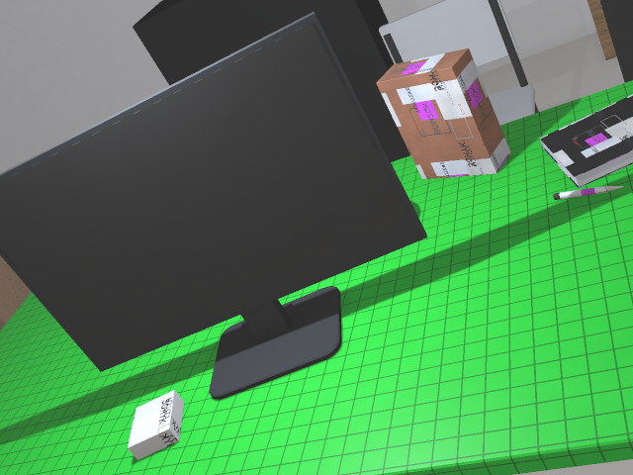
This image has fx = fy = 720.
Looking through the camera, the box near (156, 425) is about 41.4 inches away.
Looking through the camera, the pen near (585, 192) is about 41.2 inches away.
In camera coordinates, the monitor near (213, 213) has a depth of 39.5 inches.
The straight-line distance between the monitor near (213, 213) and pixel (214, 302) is 6.0 inches.
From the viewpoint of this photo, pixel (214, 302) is 42.6 inches away.
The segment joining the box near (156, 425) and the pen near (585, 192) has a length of 27.8 inches.
